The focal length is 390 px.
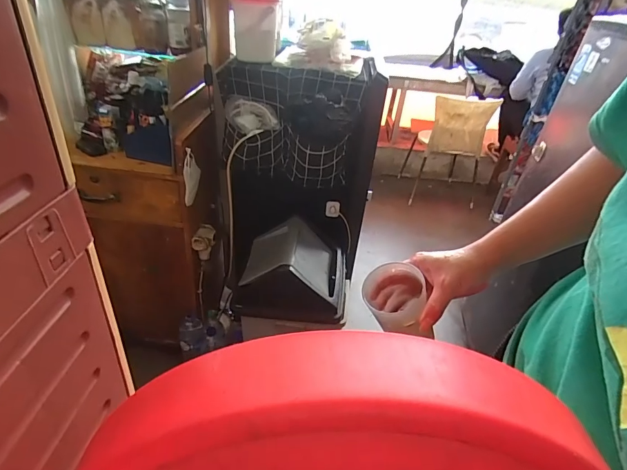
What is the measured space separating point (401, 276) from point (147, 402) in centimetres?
36.6

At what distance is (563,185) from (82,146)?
1245mm

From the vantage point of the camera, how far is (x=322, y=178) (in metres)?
1.108

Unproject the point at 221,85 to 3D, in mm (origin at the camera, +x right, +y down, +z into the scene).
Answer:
(-257, -419, 1081)

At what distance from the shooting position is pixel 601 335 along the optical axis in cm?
27.0

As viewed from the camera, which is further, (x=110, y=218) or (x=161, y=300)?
(x=161, y=300)

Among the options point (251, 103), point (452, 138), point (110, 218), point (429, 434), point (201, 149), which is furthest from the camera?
point (452, 138)

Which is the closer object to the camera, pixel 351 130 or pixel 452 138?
pixel 351 130

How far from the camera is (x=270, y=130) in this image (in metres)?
1.040

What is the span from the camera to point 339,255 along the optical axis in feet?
4.319

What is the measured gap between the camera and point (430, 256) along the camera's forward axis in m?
0.509

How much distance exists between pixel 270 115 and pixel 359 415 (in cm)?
96.7

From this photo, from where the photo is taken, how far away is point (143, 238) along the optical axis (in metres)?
1.239

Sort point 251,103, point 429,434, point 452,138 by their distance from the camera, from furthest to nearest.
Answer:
point 452,138, point 251,103, point 429,434

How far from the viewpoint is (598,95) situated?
46.21 inches

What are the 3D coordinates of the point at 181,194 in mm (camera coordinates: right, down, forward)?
(-398, -121, 1158)

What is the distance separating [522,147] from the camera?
1.587 m

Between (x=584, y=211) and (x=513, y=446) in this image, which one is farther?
(x=584, y=211)

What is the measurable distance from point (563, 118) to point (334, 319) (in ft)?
3.197

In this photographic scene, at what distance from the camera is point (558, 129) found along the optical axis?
128.7 cm

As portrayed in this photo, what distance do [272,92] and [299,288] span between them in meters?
0.548

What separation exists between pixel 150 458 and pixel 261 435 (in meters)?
0.058

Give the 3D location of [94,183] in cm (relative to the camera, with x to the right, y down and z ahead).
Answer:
(-65.2, -15.3, 114.2)
